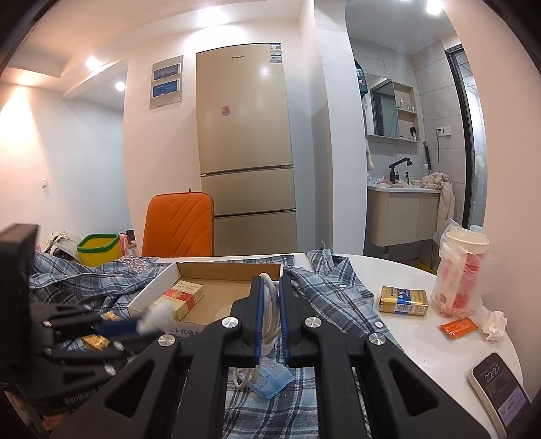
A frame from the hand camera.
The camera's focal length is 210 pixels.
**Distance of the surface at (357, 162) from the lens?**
about 117.7 centimeters

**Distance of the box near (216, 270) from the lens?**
about 42.2 centimeters

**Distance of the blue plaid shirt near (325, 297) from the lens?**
about 29.5 centimeters

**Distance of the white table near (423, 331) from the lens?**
about 22.1 centimeters

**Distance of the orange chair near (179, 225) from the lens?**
about 63.6 centimeters

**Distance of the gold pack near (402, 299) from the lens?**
about 27.2 centimeters

